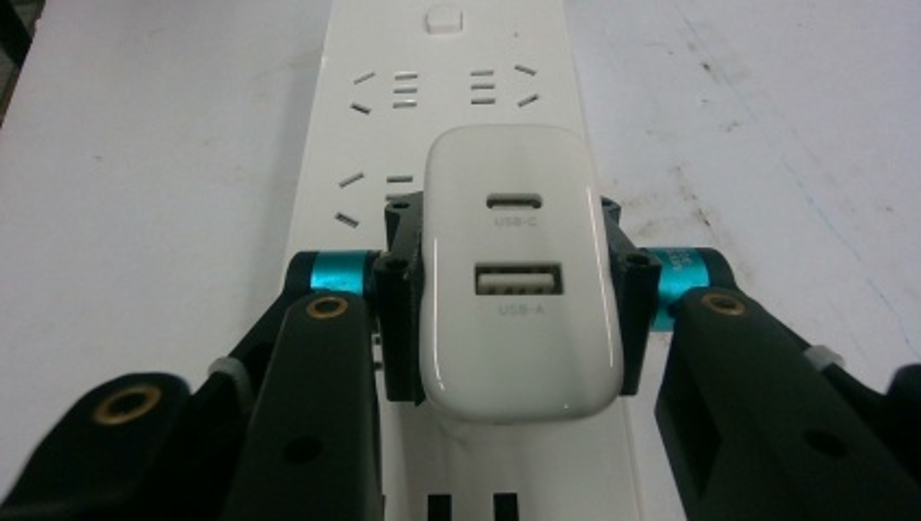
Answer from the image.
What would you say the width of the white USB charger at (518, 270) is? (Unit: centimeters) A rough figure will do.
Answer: About 3 cm.
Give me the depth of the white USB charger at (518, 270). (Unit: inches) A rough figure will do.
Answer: Around 4 in.
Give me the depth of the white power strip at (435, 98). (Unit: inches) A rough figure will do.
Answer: Somewhere near 6 in.
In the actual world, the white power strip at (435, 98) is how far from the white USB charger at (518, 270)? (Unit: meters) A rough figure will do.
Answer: Around 0.09 m, point to point.
